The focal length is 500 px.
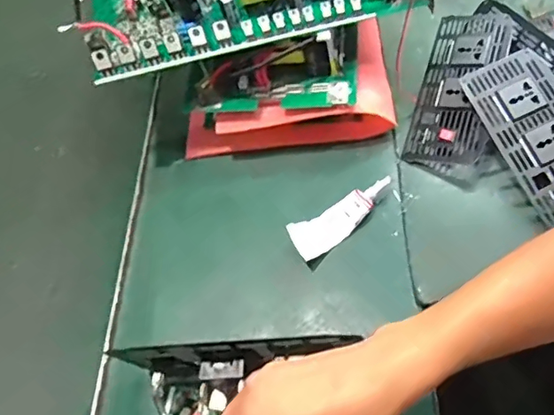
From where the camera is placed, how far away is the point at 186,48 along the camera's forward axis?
0.512 m

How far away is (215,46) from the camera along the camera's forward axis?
508 mm

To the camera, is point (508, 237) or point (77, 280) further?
point (77, 280)

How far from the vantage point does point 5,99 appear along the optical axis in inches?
31.63

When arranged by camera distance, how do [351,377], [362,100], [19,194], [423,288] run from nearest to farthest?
[351,377] < [423,288] < [362,100] < [19,194]

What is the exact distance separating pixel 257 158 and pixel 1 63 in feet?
1.464

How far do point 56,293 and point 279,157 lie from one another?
1.384 ft

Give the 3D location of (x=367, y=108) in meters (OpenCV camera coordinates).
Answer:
(0.098, -0.106, 0.523)

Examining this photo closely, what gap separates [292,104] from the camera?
1.743 ft

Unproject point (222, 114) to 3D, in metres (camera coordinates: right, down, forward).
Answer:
(-0.053, -0.100, 0.554)

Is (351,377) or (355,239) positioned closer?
(351,377)

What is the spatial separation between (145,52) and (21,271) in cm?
42.7

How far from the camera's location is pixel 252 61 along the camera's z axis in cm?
53.4

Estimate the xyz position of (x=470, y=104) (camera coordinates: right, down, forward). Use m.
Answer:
(0.205, -0.109, 0.498)

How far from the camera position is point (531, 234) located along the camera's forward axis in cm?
45.4

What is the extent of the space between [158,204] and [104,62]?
149mm

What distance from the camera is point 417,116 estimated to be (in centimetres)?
53.9

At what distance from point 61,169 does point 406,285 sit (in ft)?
1.868

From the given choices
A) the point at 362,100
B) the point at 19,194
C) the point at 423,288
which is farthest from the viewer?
the point at 19,194

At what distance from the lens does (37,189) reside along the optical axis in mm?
813

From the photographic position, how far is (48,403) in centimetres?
76.0

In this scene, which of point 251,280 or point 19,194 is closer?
point 251,280

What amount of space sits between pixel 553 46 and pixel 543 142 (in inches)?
4.67
